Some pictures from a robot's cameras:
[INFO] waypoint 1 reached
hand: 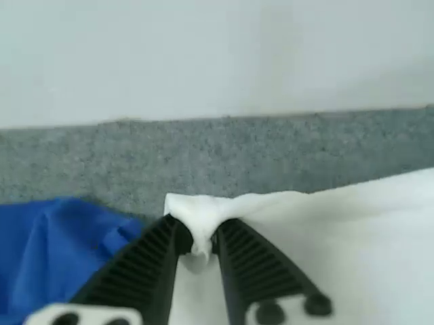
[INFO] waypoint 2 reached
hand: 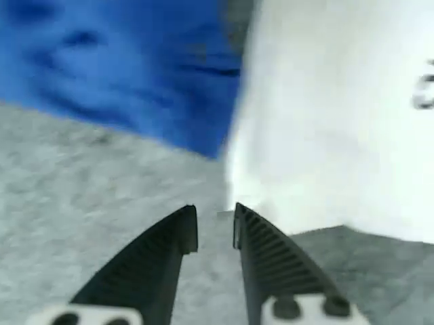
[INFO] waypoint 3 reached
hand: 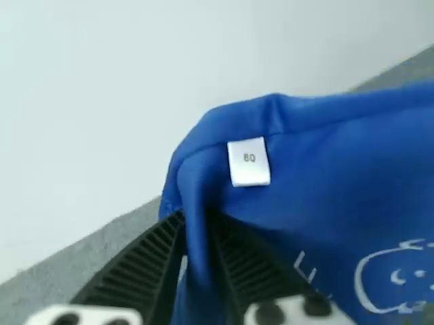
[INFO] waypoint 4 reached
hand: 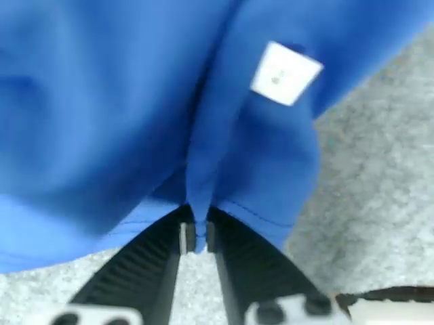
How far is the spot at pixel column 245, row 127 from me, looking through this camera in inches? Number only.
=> 4.8
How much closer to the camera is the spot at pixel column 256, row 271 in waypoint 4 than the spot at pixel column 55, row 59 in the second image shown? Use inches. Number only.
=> 0.9
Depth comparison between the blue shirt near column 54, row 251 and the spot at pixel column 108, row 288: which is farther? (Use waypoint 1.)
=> blue shirt near column 54, row 251
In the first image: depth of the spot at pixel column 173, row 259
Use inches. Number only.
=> 4.2
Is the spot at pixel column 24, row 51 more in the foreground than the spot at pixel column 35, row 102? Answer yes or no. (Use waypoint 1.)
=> yes
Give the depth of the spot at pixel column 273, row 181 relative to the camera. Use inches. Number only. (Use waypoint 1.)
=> 11.0
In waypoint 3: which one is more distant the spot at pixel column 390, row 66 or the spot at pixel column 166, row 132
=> spot at pixel column 390, row 66
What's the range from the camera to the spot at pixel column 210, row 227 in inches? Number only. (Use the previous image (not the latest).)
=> 4.8
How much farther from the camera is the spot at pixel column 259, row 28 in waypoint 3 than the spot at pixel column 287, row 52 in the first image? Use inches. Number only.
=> 6.9
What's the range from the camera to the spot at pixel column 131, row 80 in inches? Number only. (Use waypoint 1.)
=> 11.6
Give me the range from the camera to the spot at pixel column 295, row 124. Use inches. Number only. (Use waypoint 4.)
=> 4.7
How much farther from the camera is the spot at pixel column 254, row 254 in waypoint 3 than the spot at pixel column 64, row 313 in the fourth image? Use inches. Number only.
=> 1.2
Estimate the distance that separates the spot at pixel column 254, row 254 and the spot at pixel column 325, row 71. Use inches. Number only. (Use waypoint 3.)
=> 19.5
